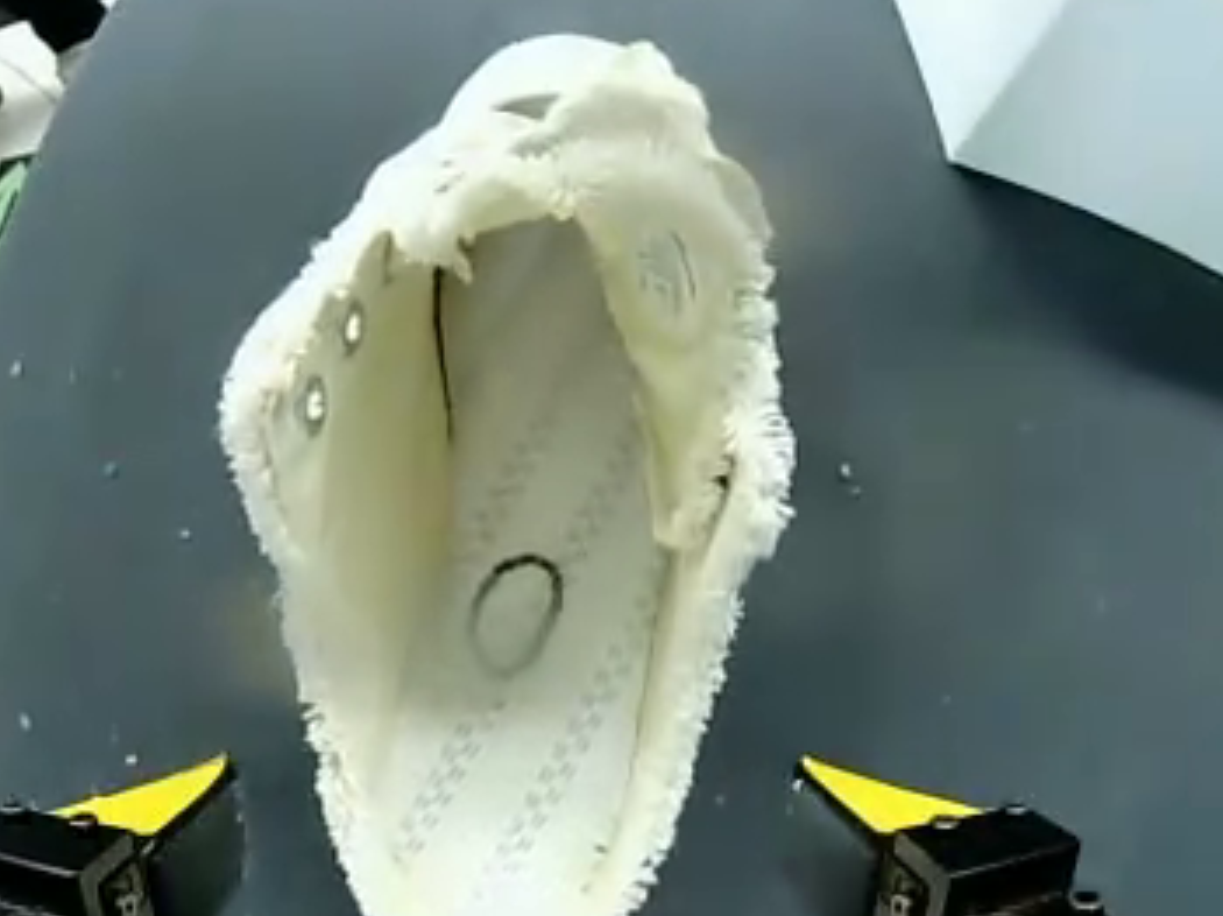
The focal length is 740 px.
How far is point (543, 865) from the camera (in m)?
0.172
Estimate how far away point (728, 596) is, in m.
0.115
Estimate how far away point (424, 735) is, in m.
0.183
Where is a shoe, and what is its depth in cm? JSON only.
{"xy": [518, 494], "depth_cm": 19.9}
